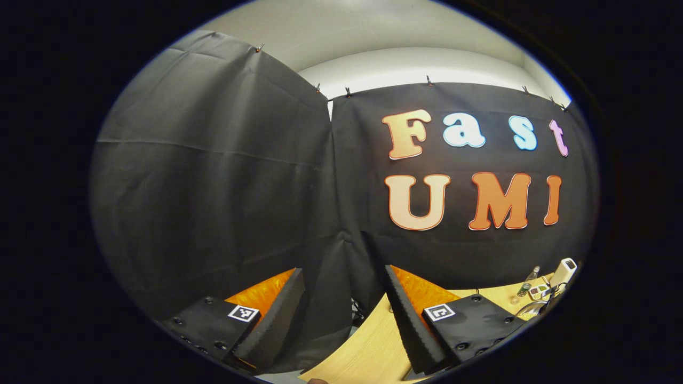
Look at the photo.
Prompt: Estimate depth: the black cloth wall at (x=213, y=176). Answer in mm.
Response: It's roughly 384 millimeters from the lens.

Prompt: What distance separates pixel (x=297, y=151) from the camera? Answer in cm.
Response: It's roughly 72.7 centimeters from the lens.

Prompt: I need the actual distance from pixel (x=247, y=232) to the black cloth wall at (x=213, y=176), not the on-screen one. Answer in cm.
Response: Straight line: 22.1 centimeters.

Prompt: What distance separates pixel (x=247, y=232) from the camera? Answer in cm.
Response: Pixel (x=247, y=232) sits about 46.4 centimeters away.

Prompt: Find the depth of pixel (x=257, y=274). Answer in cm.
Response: Its depth is about 45.7 centimeters.

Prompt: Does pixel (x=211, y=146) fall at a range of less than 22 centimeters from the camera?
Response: No

